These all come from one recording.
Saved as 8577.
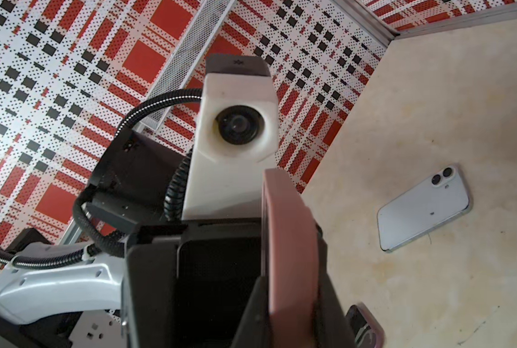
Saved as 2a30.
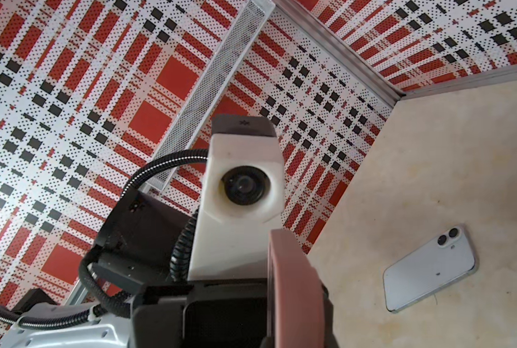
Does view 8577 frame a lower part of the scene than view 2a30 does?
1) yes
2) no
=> 1
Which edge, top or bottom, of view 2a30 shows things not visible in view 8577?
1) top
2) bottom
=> 1
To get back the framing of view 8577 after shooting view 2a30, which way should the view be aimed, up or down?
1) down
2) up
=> 1
